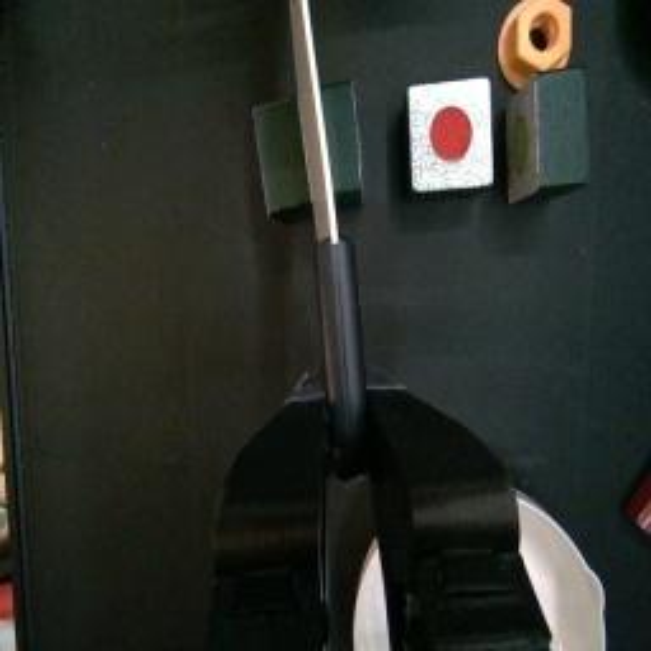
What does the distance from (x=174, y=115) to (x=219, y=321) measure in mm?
83

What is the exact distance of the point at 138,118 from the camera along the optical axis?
205 millimetres

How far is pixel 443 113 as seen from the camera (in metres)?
0.168

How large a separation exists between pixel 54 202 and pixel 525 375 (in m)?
0.251

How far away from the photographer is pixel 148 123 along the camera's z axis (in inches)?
8.05

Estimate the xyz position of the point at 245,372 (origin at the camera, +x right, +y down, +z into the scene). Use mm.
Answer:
(-42, 19, 205)

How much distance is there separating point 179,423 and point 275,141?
4.66 inches

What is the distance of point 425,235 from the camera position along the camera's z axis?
19.5cm

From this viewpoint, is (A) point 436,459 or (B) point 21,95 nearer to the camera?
(A) point 436,459

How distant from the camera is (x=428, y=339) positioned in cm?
19.7

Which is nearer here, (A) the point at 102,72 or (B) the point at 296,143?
(B) the point at 296,143

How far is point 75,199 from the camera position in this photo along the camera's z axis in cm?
20.8

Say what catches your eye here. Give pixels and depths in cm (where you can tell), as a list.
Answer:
- orange ring (535, 31)
- black handle (344, 293): 10.7 cm
- white bowl (565, 581): 18.7 cm
- white blade (311, 102)

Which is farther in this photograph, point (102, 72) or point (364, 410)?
point (102, 72)

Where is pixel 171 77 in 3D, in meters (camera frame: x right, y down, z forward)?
(-0.080, -0.094, 0.203)

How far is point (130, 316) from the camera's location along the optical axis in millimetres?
208

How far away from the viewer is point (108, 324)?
0.209 meters

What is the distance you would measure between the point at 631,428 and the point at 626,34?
0.461 ft
